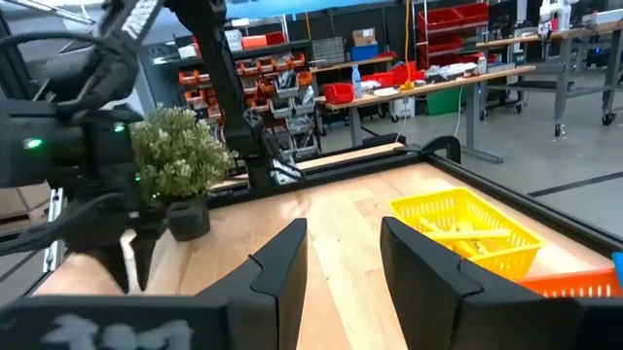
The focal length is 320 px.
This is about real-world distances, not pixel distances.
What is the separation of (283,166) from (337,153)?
23.4cm

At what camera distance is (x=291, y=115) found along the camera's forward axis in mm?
2285

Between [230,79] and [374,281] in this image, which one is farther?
[230,79]

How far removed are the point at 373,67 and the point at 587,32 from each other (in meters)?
2.23

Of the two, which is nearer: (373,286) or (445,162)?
(373,286)

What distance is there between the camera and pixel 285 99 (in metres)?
2.28

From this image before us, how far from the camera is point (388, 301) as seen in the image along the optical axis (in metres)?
0.34

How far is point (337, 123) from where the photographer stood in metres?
4.65

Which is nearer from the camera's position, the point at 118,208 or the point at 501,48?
the point at 118,208

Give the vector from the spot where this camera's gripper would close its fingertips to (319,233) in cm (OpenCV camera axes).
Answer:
(-0.1, 7.2, 38.1)

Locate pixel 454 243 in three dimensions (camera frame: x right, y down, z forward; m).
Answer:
(0.172, 0.083, 0.381)

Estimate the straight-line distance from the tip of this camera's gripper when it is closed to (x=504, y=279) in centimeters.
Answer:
5.5

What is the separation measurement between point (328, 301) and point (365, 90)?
233.5 cm

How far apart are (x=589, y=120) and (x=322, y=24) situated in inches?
135.41

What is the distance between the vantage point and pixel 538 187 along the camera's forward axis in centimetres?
224.1

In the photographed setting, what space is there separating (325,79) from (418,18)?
6.285ft

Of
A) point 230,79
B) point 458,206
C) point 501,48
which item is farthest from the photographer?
point 501,48

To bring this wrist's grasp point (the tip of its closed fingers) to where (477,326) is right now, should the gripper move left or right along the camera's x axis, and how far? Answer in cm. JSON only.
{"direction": "right", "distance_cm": 1.7}

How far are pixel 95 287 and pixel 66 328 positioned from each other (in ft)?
1.72

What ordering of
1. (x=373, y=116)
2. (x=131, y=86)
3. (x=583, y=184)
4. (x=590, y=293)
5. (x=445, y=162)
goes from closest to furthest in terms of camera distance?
(x=590, y=293), (x=131, y=86), (x=445, y=162), (x=583, y=184), (x=373, y=116)

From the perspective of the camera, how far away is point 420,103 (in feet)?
15.94

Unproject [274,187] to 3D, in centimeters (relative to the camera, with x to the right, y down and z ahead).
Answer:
(-8.4, 2.4, 66.9)

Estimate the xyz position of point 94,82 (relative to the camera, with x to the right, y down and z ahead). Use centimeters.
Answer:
(-21.5, -9.2, 30.5)

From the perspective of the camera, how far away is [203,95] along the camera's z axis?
2.31 m

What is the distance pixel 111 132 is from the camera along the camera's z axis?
0.32 m

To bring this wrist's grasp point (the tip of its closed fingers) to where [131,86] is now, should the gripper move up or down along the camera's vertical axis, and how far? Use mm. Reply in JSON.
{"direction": "up", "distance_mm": 118}

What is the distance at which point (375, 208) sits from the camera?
0.54 m
